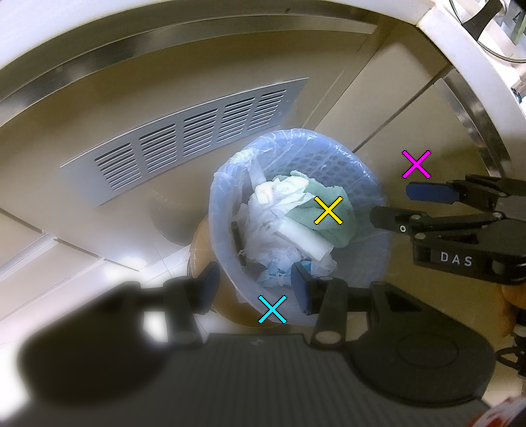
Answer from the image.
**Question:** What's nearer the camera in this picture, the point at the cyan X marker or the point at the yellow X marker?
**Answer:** The point at the cyan X marker is the nearer one.

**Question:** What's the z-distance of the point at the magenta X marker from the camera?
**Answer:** Somewhere near 0.254 meters.

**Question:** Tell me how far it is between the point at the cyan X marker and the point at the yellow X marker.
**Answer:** It's about 0.150 meters.

